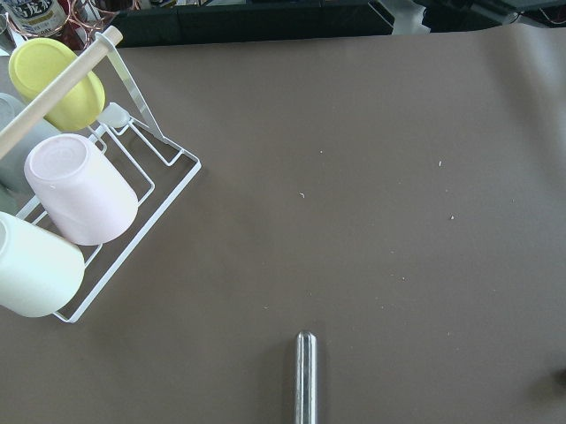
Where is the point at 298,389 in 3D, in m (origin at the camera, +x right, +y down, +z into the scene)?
(0.015, 0.175, 0.411)

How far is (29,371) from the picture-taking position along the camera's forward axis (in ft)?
1.37

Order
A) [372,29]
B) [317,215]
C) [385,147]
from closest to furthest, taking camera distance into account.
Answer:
1. [317,215]
2. [385,147]
3. [372,29]

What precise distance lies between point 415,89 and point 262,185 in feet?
0.80

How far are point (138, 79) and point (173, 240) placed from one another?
229 mm

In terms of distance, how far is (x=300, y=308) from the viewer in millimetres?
446

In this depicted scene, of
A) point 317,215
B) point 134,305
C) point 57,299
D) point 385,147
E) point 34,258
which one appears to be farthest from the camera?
point 385,147

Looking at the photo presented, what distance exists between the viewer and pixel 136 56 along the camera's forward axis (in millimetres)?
554

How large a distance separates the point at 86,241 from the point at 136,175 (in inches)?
5.53

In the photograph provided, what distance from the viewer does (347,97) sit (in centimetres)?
53.8

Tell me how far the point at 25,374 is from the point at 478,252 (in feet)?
1.66

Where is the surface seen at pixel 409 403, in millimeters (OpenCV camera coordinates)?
(128, 192, 417)

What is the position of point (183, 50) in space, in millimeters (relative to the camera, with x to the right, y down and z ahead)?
(-136, -222, 558)

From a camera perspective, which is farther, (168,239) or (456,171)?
(456,171)

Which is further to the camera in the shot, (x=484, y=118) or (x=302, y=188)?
(x=484, y=118)

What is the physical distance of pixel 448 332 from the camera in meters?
0.44

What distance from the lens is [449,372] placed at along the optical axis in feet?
1.40

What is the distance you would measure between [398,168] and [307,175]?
113 mm

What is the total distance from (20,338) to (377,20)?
1.891ft

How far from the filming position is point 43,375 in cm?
41.7

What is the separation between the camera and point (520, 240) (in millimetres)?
477

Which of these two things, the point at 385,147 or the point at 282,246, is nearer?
the point at 282,246

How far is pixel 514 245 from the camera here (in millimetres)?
476
